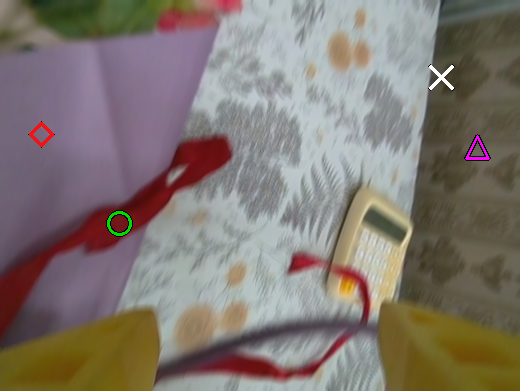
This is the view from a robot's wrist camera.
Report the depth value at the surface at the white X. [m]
0.600 meters
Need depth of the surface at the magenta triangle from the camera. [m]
0.553 meters
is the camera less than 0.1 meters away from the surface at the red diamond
No
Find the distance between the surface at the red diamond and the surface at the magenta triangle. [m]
0.566 meters
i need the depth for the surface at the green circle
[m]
0.222 meters
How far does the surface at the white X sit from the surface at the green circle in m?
0.570 meters
